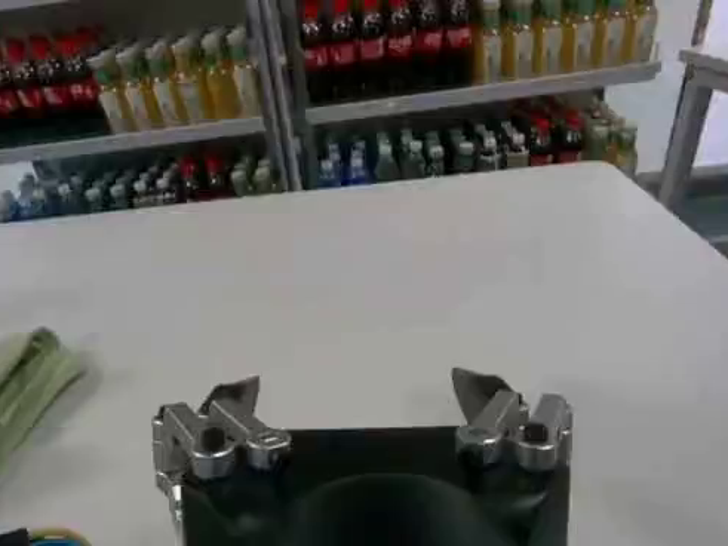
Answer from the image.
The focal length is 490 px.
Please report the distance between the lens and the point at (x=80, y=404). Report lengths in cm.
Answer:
34.5
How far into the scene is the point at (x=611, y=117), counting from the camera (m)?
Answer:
1.388
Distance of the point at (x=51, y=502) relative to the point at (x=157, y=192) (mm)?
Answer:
1231
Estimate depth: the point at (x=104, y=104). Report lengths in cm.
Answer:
126.5
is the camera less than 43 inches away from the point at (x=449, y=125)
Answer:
No
